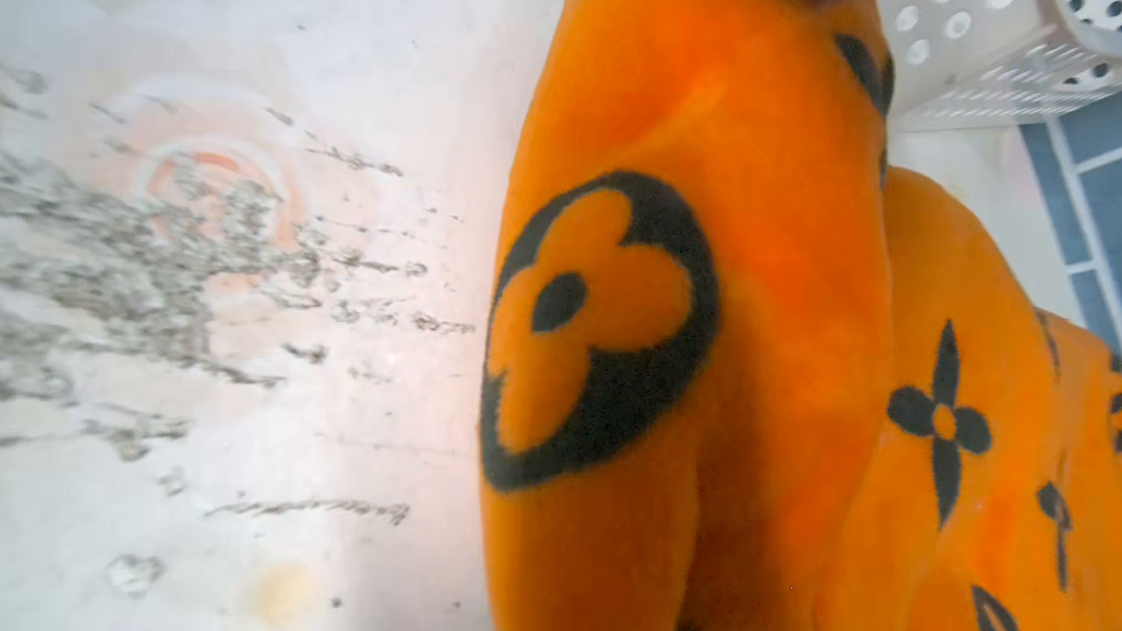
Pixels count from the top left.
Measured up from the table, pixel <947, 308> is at 6 cm.
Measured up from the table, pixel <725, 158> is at 7 cm.
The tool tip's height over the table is 4 cm.
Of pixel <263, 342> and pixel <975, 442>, pixel <975, 442> is higher.
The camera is 13 cm above the table.
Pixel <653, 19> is 7 cm above the table.
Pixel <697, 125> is 7 cm above the table.
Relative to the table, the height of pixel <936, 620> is 4 cm.
